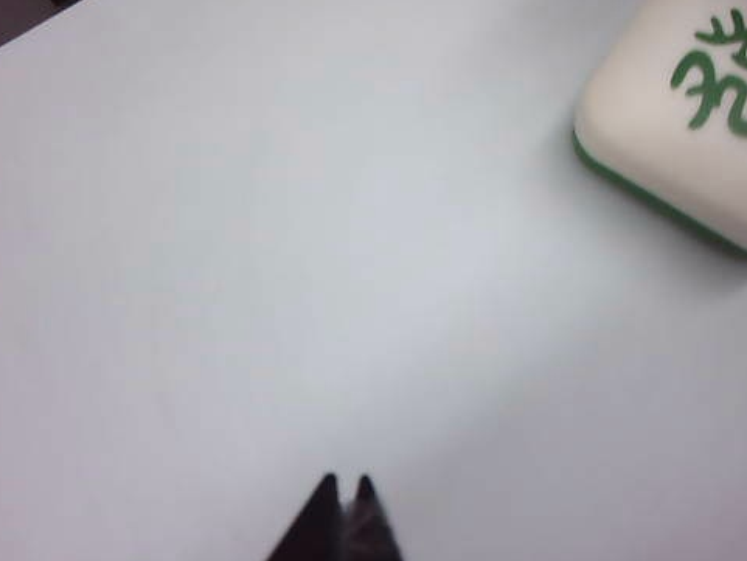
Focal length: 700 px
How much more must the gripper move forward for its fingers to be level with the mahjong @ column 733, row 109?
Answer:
169 millimetres
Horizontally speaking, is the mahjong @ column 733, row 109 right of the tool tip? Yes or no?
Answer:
yes
